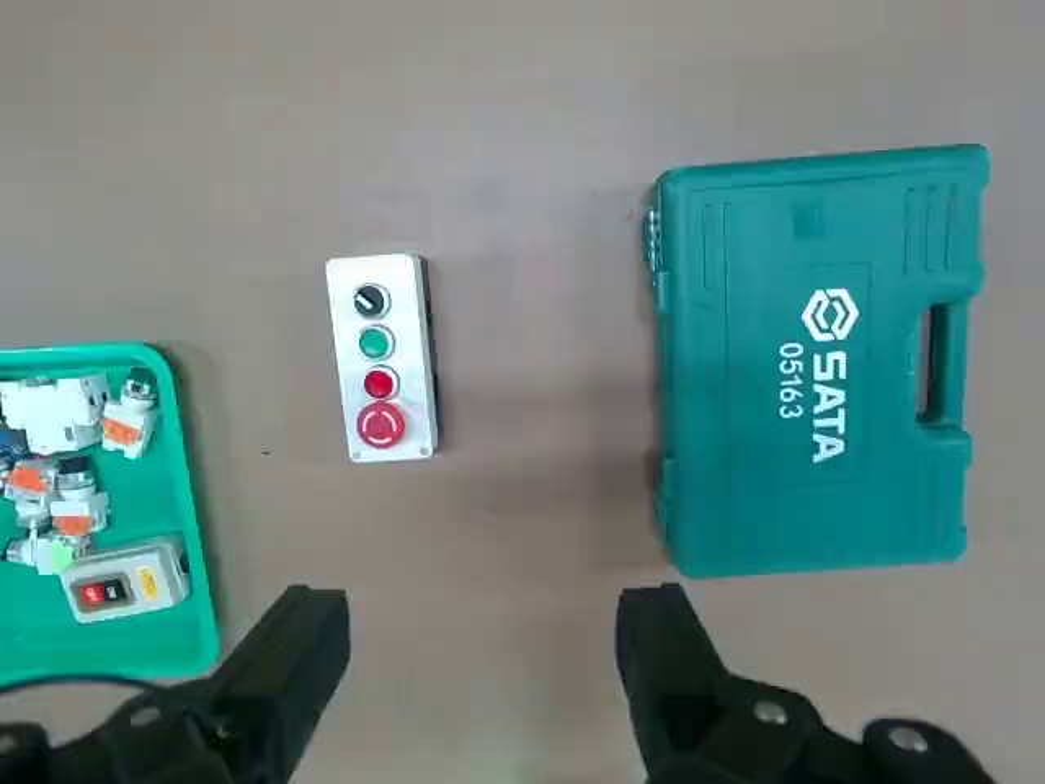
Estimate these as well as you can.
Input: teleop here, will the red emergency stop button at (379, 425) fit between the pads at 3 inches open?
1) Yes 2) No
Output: 1
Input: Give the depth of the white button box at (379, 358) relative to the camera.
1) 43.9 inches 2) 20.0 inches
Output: 2
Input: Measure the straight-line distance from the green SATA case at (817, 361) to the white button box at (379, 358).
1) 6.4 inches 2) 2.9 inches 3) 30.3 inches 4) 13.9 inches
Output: 4
